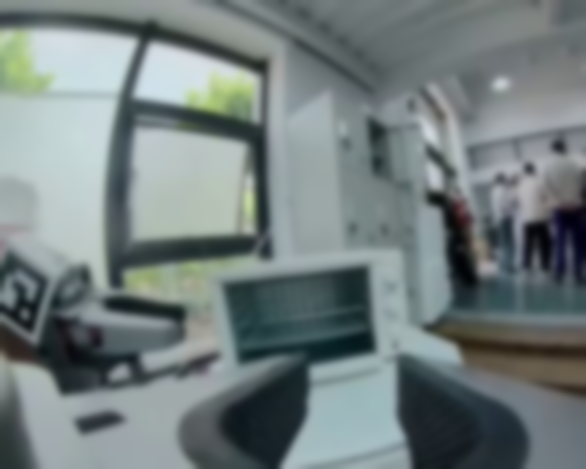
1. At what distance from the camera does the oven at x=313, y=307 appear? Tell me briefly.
I'd say 0.69 m.
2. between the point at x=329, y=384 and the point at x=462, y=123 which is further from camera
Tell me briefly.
It's the point at x=462, y=123.
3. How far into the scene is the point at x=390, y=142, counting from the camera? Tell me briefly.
Maybe 1.39 m.
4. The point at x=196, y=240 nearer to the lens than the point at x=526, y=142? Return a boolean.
true
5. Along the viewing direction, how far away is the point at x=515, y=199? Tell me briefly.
Roughly 2.20 m.
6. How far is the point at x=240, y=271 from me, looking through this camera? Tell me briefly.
The depth is 0.45 m.
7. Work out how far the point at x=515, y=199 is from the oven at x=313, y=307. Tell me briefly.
roughly 3.57 m
